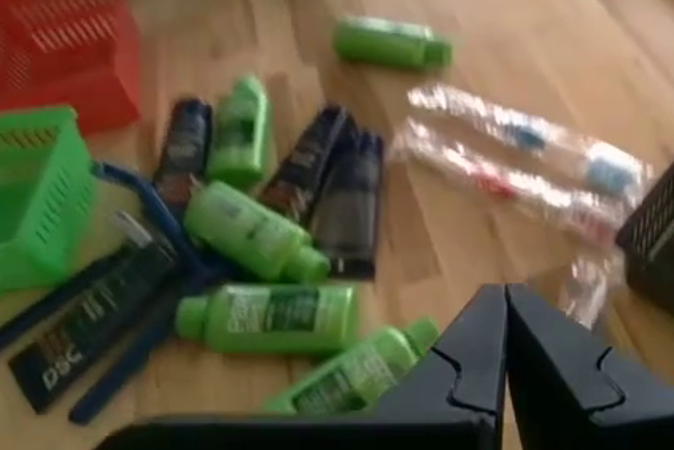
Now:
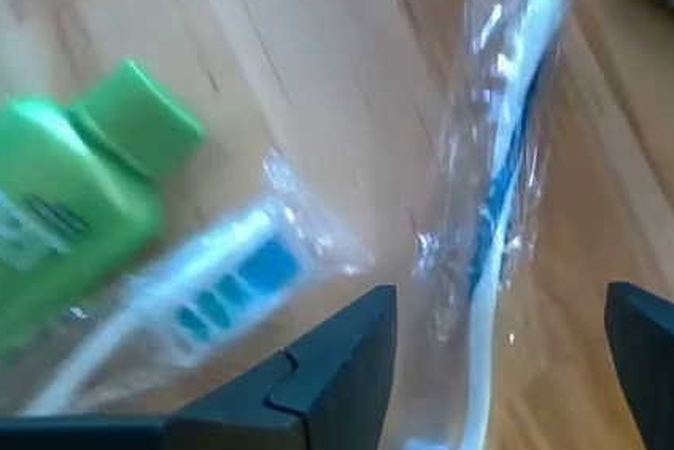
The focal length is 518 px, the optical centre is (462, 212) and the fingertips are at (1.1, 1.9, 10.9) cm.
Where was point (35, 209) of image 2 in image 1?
[389, 365]
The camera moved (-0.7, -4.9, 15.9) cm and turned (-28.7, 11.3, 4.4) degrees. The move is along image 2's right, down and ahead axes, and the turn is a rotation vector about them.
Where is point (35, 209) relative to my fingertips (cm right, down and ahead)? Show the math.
In image 1: (389, 365)
Lens distortion: small
Corrected for the turn = (389, 365) rotated by (28.7, -11.3, -4.4) degrees = (284, 109)
Shift in x = 284 − 35 = 249 px
Pixels from centre = 284 − 462 = -178 px
Depth = (focal length × move right − pixels from centre × move ahead) / shift = (518 × (-0.7) − (-178) × 15.9) / 249 = (-362.6 − (-2830.2)) / 249 = 2467.6 / 249 = 9.9 cm
Right of the camera = (x − centre x) × depth / focal length = (35 − 462) × 9.9 / 518 = -8.2 cm
Down from the camera = (y − centre y) × depth / focal length = (209 − 212) × 9.9 / 518 = -0.1 cm
Offset = (right, down, depth) − fingertips = (-8.2, -0.1, 9.9) − (1.1, 1.9, 10.9) = (-9.3, -2.0, -1.0) cm
Between the fingers? no
